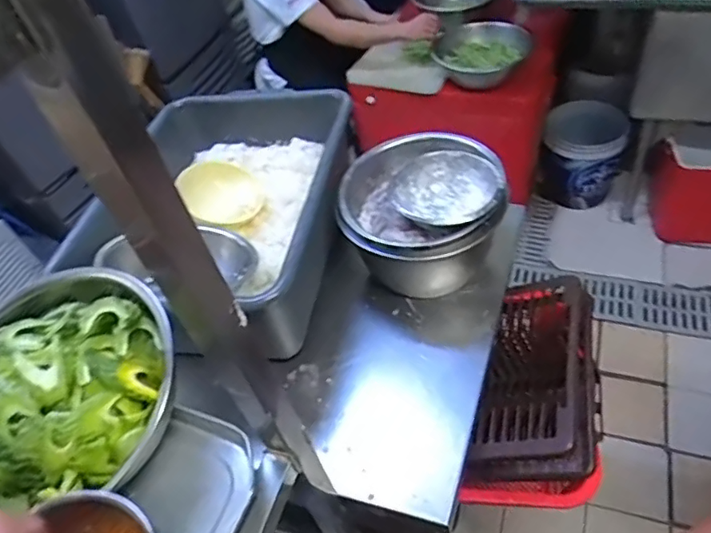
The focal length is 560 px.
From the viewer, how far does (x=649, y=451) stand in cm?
144.6

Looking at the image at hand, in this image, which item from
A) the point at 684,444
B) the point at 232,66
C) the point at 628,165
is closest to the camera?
the point at 684,444

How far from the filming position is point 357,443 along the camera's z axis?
769 mm

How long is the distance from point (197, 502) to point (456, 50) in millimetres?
1598

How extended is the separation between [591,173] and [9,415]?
187.5 cm

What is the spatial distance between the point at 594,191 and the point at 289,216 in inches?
55.80

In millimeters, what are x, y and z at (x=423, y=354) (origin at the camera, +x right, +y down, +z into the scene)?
(104, 134, 842)

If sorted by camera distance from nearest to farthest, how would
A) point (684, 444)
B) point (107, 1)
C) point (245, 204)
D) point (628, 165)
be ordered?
1. point (245, 204)
2. point (684, 444)
3. point (628, 165)
4. point (107, 1)

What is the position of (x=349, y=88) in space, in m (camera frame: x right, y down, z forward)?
(-0.018, -0.636, 1.992)

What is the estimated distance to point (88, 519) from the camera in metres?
0.515

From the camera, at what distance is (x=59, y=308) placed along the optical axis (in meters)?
0.607

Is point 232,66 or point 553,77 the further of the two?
point 232,66

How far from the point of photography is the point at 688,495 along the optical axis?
54.16 inches

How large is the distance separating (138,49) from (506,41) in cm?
132.0

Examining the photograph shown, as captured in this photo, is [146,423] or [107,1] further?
[107,1]

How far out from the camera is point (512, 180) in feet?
6.845

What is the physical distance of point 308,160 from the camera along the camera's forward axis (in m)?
1.062

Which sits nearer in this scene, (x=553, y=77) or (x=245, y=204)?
(x=245, y=204)

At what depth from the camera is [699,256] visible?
6.215 ft

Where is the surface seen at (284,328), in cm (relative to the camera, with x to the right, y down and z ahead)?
(-10.1, 9.0, 80.8)

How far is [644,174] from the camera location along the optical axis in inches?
74.22

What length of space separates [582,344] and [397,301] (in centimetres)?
31.8

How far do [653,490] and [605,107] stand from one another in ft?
3.930
